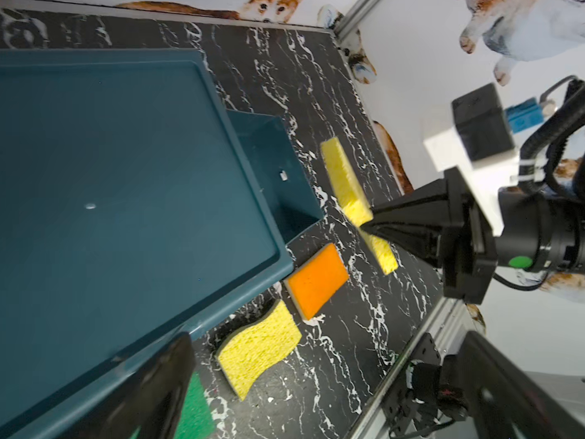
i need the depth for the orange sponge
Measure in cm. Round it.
Somewhere near 46 centimetres.
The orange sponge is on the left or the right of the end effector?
Left.
